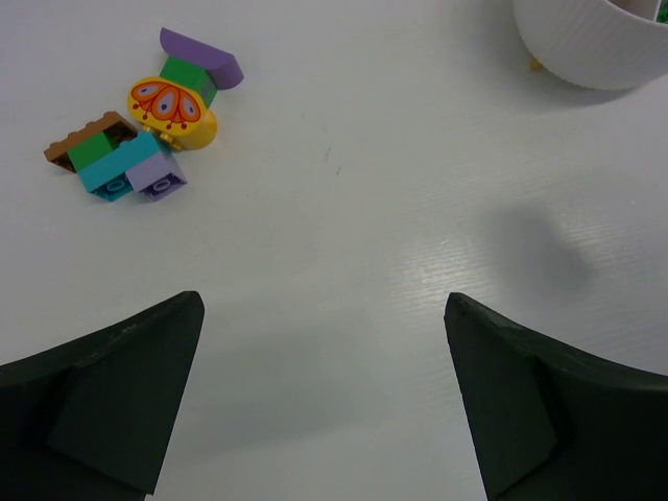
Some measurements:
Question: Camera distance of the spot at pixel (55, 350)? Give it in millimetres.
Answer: 92 millimeters

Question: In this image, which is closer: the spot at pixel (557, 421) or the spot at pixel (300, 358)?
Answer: the spot at pixel (557, 421)

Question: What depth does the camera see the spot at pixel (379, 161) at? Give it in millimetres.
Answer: 331 millimeters

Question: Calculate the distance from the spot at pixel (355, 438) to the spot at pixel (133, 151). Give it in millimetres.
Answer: 275 millimeters

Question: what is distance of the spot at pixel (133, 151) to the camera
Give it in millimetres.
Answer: 307 millimeters

